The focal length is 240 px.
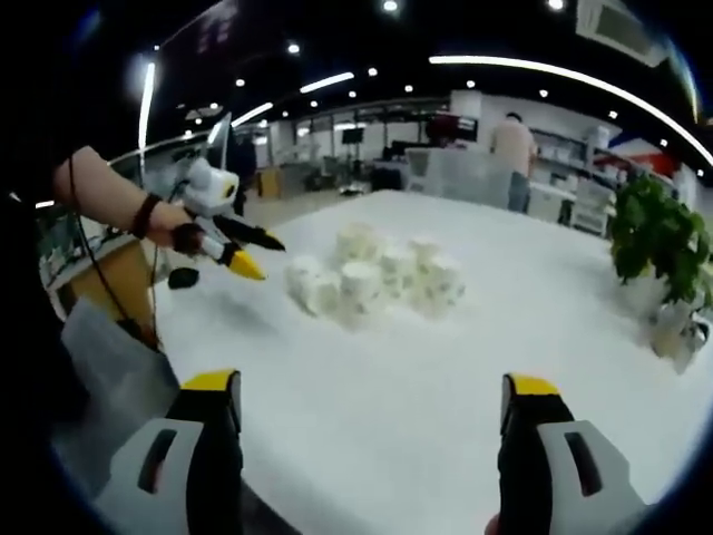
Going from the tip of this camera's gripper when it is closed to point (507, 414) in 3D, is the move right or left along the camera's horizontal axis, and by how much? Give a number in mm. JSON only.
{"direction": "right", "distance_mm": 47}

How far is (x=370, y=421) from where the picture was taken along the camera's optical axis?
0.659ft

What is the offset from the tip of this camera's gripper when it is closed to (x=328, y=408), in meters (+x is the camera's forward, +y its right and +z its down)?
(0.087, -0.053, 0.087)

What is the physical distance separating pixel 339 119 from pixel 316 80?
122.8cm

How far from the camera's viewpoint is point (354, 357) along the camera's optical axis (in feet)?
0.917

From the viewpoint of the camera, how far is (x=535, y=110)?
2.939m

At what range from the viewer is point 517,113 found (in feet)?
10.511

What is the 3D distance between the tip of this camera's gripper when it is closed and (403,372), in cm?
14.6

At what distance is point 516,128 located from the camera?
5.309 feet

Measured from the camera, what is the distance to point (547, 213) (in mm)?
2061

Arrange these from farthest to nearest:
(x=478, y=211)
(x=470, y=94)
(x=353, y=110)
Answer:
1. (x=353, y=110)
2. (x=470, y=94)
3. (x=478, y=211)

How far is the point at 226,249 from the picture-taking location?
236 mm

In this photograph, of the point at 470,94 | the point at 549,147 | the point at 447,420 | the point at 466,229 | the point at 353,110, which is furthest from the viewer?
the point at 353,110

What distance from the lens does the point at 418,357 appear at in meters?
0.276

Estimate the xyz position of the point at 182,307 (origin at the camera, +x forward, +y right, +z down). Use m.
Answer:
(0.361, -0.372, 0.071)

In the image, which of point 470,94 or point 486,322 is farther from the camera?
point 470,94

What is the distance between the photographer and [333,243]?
605 millimetres

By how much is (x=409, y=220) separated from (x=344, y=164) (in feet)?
14.956

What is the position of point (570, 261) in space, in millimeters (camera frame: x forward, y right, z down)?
(495, 582, -29)

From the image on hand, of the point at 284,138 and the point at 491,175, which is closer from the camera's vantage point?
the point at 491,175

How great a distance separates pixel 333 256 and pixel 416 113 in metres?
5.173

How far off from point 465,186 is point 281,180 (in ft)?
14.528

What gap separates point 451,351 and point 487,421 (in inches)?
4.30

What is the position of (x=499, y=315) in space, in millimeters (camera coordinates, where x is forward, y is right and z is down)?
(332, 209, 71)

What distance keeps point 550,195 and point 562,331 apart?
2593 millimetres

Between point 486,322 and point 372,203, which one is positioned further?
point 372,203

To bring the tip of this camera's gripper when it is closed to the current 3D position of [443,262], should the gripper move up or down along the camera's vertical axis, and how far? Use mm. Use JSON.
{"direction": "up", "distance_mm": 68}
